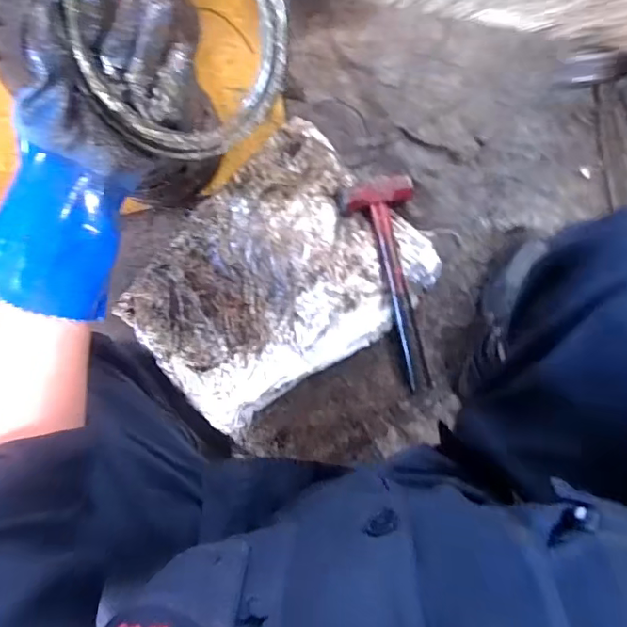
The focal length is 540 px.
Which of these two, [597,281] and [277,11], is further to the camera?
[597,281]

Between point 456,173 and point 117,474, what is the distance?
67.4 cm

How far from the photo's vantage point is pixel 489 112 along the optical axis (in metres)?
0.87

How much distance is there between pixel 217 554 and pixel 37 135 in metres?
0.29

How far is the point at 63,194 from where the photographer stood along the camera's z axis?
1.132 ft

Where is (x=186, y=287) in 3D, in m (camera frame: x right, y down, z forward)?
(-0.205, -0.042, 0.840)

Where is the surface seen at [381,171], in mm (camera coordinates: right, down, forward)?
(101, -223, 858)

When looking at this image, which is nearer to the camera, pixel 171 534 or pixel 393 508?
pixel 393 508

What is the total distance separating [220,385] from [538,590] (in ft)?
1.91

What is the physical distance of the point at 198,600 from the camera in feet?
0.98

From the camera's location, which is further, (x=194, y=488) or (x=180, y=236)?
(x=180, y=236)

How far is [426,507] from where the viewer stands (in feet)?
1.10

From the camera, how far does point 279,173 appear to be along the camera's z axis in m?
0.82

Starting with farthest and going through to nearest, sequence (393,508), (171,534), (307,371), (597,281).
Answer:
(307,371) → (171,534) → (597,281) → (393,508)

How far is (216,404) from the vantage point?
0.77 metres

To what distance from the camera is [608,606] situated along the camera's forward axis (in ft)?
0.80

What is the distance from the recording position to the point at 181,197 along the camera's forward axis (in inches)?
32.72

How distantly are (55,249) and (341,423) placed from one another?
1.843ft

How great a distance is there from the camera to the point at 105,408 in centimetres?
42.0

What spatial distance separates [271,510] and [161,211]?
0.55 meters

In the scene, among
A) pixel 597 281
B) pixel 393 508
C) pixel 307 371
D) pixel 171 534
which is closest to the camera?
pixel 393 508

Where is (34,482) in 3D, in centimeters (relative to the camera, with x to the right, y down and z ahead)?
(-19.0, 11.4, 34.9)

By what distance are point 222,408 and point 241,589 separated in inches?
18.27
